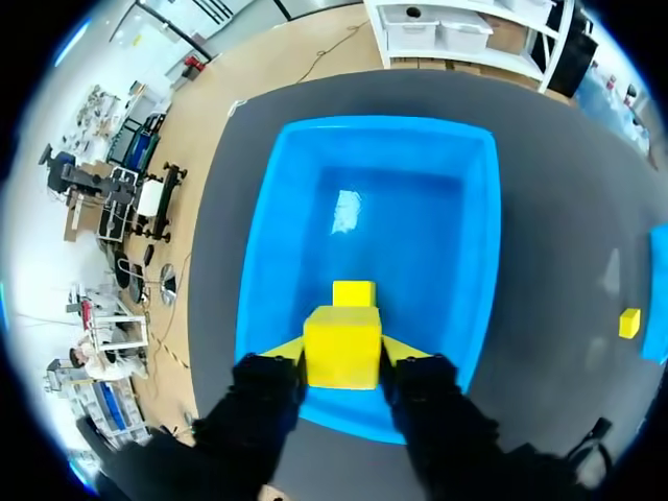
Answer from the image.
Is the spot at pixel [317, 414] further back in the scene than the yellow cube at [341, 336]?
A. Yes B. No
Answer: A
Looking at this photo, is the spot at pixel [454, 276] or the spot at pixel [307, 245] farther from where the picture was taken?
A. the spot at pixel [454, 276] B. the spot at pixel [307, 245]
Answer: B
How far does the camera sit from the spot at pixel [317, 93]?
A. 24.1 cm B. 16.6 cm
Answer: A
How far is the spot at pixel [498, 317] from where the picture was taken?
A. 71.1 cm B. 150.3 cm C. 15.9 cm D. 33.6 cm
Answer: C
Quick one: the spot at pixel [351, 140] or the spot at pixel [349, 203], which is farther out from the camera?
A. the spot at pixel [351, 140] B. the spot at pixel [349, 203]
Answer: B
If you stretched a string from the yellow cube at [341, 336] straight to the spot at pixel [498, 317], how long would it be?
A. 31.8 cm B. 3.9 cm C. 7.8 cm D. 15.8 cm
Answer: D
